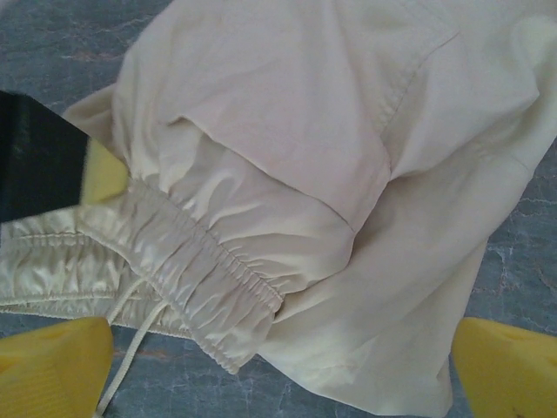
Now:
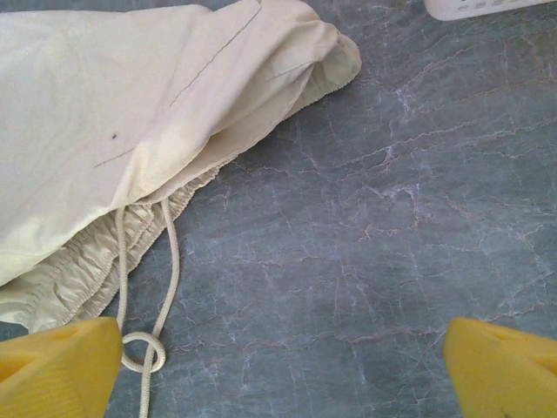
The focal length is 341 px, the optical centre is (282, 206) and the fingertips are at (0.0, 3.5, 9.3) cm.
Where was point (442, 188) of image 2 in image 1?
[536, 260]
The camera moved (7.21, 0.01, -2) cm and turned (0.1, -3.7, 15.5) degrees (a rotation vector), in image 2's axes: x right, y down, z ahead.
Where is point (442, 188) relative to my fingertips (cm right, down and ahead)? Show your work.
In image 1: (536, 260)
Lens distortion: small
Corrected for the turn = (536, 260) rotated by (-0.1, 3.7, -15.5) degrees = (578, 187)
Parallax in x = 578 - 442 = 136 px
Pixels from centre = 578 - 282 = 296 px
Depth = (focal length * move right - pixels from centre * move ahead) / parallax = (341 * 7.21 - 296 * (-2)) / 136 = (2458.61 - (-592)) / 136 = 3050.61 / 136 = 22.4 cm
Right of the camera = (x - centre x) * depth / focal length = (442 - 282) * 22.4 / 341 = 10.5 cm
Down from the camera = (y - centre y) * depth / focal length = (188 - 206) * 22.4 / 341 = -1.2 cm
From the fingertips = (right, down, depth) - fingertips = (10.5, -1.2, 22.4) - (0.0, 3.5, 9.3) = (10.5, -4.7, 13.1) cm
If I closed now, would that point be between the fingertips? no
